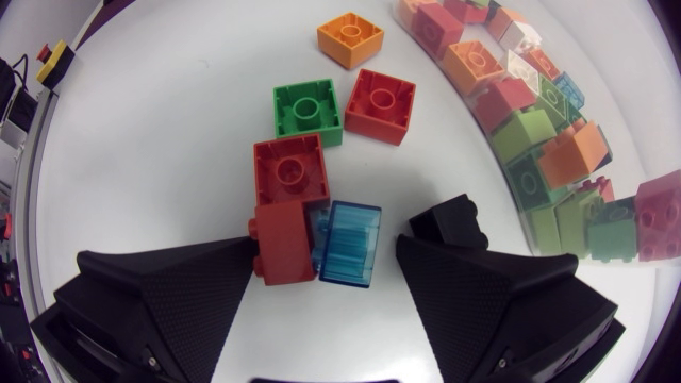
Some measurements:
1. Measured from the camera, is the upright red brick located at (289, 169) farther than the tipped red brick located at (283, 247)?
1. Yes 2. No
1
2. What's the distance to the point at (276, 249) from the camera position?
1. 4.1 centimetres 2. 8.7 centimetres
2
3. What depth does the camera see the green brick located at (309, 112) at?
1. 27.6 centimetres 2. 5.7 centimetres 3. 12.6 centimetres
3
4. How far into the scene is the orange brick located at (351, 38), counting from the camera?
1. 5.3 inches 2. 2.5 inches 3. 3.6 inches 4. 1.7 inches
1
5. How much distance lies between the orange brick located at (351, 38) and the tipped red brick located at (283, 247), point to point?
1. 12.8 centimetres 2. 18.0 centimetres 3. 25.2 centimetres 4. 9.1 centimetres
1
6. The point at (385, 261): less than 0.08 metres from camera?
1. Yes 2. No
2
